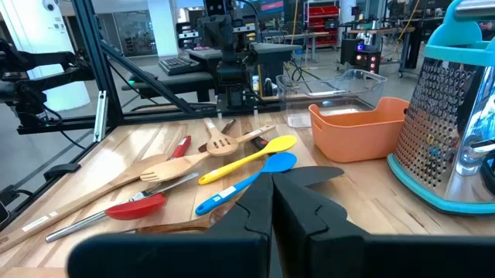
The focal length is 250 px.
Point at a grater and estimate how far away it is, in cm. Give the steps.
Position in the image: (441, 161)
Opposite edges: (441, 25), (441, 210)
Size in pixels = 210 - 25 = 185 px
Actual size ≈ 24.5 cm
Distance = focal length · actual size / size in pixels = 250 · 24.5 / 185 = 33.1 cm
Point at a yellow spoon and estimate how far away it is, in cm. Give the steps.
Position in the image: (282, 143)
Opposite edges: (201, 178), (295, 137)
Size in pixels = √((295 - 201)² + (178 - 137)²) = 103 px
Actual size ≈ 19.5 cm
Distance = focal length · actual size / size in pixels = 250 · 19.5 / 103 = 47.3 cm
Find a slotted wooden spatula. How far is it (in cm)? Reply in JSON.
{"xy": [222, 145], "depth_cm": 49.1}
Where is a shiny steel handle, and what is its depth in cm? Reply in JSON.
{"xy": [56, 235], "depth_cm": 33.7}
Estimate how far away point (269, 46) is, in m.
1.168
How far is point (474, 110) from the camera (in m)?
0.282
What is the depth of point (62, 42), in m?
3.487
